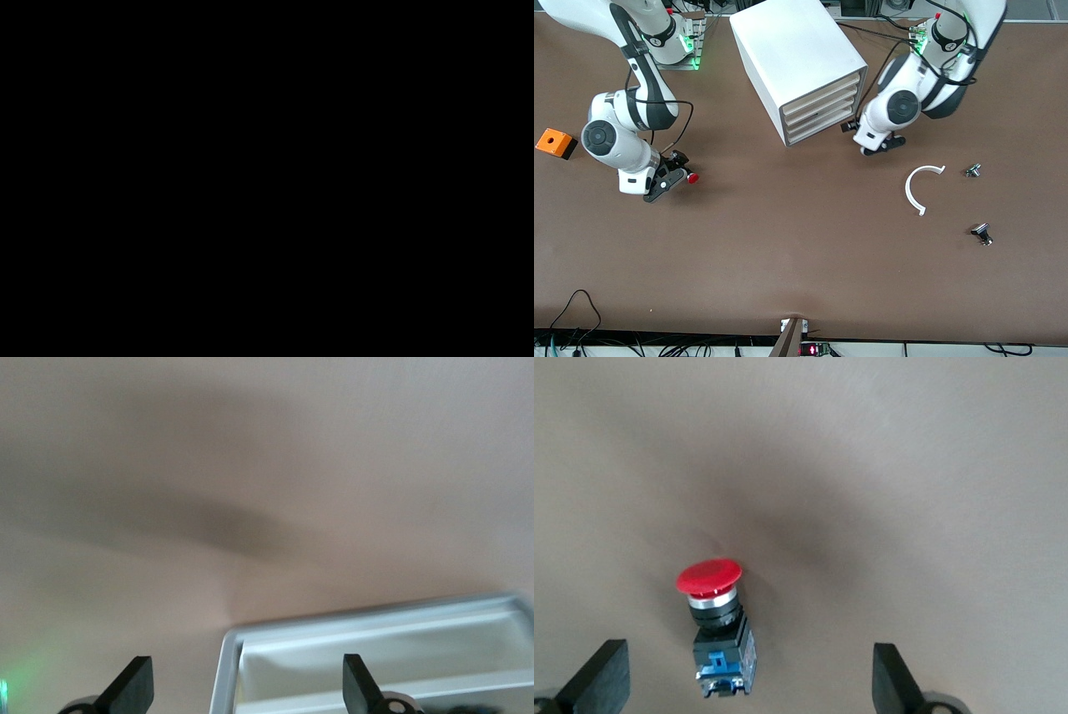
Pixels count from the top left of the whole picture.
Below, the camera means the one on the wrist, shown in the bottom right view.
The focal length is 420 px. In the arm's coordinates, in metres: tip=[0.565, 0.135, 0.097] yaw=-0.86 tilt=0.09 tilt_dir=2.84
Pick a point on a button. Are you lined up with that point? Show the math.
Button: at (717, 622)
Spot straight below the gripper: (776, 569)
Gap right in the image ≈ -0.031 m
Gap up in the image ≈ -0.021 m
Image right, in the arm's axes = (cos(yaw), sin(yaw)) = (cos(-0.86), sin(-0.86)) = (0.652, -0.758)
Image up, in the arm's axes = (-sin(yaw), cos(yaw)) = (0.758, 0.652)
Move = gap right × image right + gap up × image up = -0.031 × (0.652, -0.758) + (-0.021) × (0.758, 0.652) = (-0.036, 0.010) m
New position = tip + move = (0.565, 0.135) + (-0.036, 0.010) = (0.529, 0.145) m
Distance to move = √((-0.036)² + 0.010²) = 0.037 m
Lined up (within 0.02 m)? 0.037 ≥ 0.02, so no
